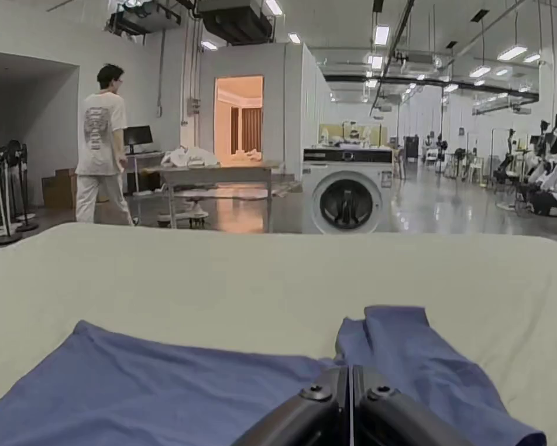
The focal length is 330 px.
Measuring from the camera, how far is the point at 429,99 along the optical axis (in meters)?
7.240

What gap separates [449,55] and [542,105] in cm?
302.4

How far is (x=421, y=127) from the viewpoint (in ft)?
24.178

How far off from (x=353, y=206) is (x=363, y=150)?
41.2cm

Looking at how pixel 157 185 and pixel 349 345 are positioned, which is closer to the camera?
pixel 349 345

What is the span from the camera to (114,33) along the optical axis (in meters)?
5.608

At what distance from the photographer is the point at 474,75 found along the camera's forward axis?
6.883 metres

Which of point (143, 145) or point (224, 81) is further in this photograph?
point (224, 81)

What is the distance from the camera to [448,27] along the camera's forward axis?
7.247 meters

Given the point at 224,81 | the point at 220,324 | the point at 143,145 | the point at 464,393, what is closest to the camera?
the point at 464,393

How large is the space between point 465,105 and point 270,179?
6.954 metres

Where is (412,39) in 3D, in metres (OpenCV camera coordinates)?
(3.476, -5.194, 7.838)

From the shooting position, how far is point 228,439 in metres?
0.317

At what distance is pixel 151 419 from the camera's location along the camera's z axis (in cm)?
34.5

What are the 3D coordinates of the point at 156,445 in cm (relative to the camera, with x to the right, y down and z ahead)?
(-14.9, 23.9, 30.7)

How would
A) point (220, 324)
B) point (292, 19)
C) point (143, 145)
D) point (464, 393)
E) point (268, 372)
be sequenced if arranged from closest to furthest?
point (464, 393)
point (268, 372)
point (220, 324)
point (143, 145)
point (292, 19)

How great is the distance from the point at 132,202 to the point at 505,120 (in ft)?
27.450

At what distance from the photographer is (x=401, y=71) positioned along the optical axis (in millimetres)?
7624

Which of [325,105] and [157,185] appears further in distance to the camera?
[325,105]

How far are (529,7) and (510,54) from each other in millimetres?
1331

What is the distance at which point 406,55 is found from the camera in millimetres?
7389

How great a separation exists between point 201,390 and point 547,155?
5435 millimetres

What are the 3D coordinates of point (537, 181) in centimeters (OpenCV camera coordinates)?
(388.5, -65.9, 395.8)
